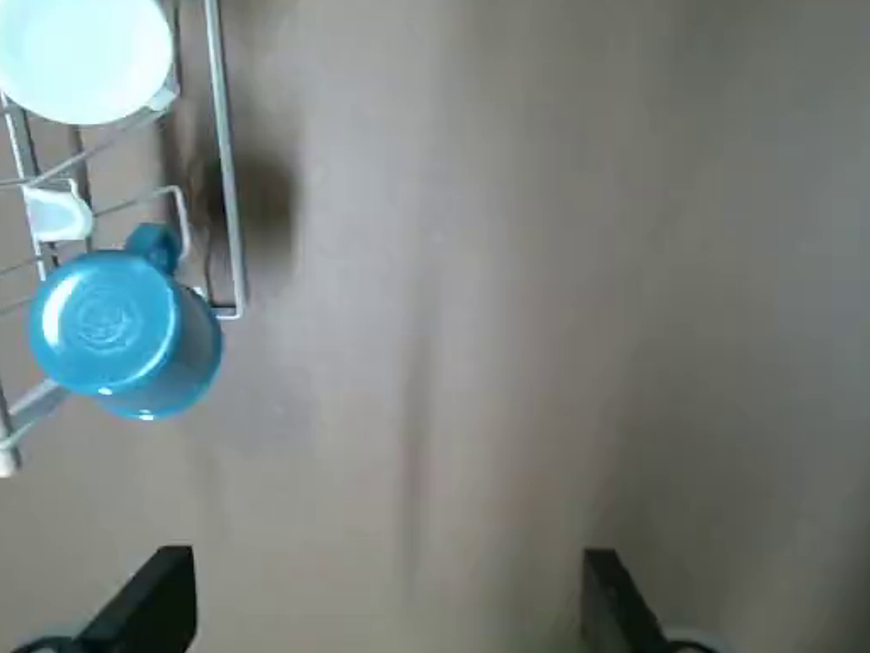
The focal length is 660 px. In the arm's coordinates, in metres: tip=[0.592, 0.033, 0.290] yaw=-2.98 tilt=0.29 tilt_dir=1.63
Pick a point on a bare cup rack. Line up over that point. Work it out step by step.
Bare cup rack: pixel (0, 420)
Going straight down, the gripper lands at: (436, 240)
Gap right in the picture ≈ -0.185 m
Gap up in the picture ≈ -0.036 m
Picture right, in the arm's axes = (cos(yaw), sin(yaw)) = (cos(-2.98), sin(-2.98)) = (-0.987, -0.161)
Picture up, in the arm's axes = (-sin(yaw), cos(yaw)) = (0.161, -0.987)
Move = gap right * picture right + gap up * picture up = -0.185 * (-0.987, -0.161) + (-0.036) * (0.161, -0.987) = (0.177, 0.065) m
New position = tip + move = (0.592, 0.033) + (0.177, 0.065) = (0.769, 0.098) m
Distance to move = sqrt(0.177^2 + 0.065^2) = 0.189 m
Lined up to begin with (within 0.02 m)? 0.189 >= 0.02, so no
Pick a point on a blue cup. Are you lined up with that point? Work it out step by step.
Blue cup: pixel (124, 335)
Going straight down, the gripper lands at: (436, 240)
Gap right in the picture ≈ -0.130 m
Gap up in the picture ≈ -0.001 m
Picture right, in the arm's axes = (cos(yaw), sin(yaw)) = (cos(-2.98), sin(-2.98)) = (-0.987, -0.161)
Picture up, in the arm's axes = (-sin(yaw), cos(yaw)) = (0.161, -0.987)
Move = gap right * picture right + gap up * picture up = -0.130 * (-0.987, -0.161) + (-0.001) * (0.161, -0.987) = (0.128, 0.022) m
New position = tip + move = (0.592, 0.033) + (0.128, 0.022) = (0.720, 0.055) m
Distance to move = sqrt(0.128^2 + 0.022^2) = 0.130 m
Lined up (within 0.02 m)? 0.130 >= 0.02, so no
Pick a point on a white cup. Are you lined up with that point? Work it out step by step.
White cup: pixel (63, 12)
Going straight down, the gripper lands at: (436, 240)
Gap right in the picture ≈ -0.121 m
Gap up in the picture ≈ 0.123 m
Picture right, in the arm's axes = (cos(yaw), sin(yaw)) = (cos(-2.98), sin(-2.98)) = (-0.987, -0.161)
Picture up, in the arm's axes = (-sin(yaw), cos(yaw)) = (0.161, -0.987)
Move = gap right * picture right + gap up * picture up = -0.121 * (-0.987, -0.161) + 0.123 * (0.161, -0.987) = (0.139, -0.102) m
New position = tip + move = (0.592, 0.033) + (0.139, -0.102) = (0.731, -0.069) m
Distance to move = sqrt(0.139^2 + (-0.102)^2) = 0.172 m
Lined up (within 0.02 m)? 0.172 >= 0.02, so no
